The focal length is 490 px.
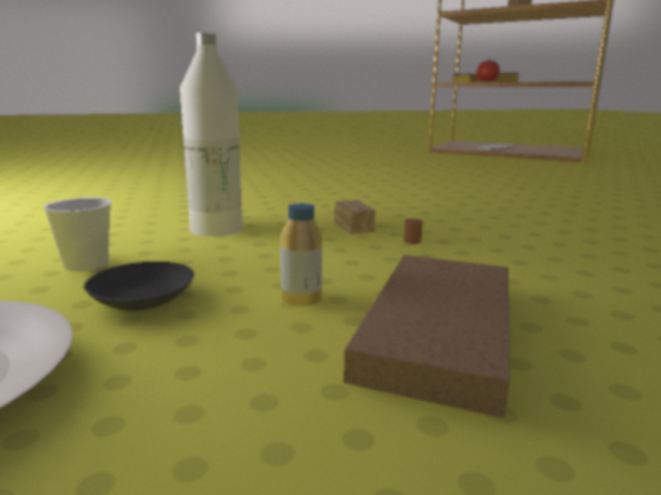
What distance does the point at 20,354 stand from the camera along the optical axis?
1.387 feet

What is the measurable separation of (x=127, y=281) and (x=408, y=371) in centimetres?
36.4

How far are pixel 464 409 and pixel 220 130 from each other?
0.546 meters

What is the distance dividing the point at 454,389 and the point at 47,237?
0.687 m

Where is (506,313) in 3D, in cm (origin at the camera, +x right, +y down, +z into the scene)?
(16.2, 6.1, 46.3)

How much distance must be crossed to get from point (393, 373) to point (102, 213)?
44.2 cm

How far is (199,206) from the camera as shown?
2.549ft

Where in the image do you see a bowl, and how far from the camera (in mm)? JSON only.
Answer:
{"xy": [139, 284], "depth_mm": 580}

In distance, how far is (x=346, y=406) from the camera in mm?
377

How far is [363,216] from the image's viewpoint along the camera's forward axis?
80.8 cm

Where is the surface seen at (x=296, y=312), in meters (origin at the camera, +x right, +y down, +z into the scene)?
(-0.038, 0.070, 0.530)

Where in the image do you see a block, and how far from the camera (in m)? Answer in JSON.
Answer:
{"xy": [354, 216], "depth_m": 0.802}

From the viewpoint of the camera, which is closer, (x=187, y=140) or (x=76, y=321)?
(x=76, y=321)

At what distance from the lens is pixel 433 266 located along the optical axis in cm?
58.0

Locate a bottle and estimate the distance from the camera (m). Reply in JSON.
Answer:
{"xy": [302, 257], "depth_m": 0.526}

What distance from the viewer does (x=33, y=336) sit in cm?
44.1

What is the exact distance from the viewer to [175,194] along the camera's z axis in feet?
3.578

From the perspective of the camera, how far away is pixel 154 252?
70.8 cm
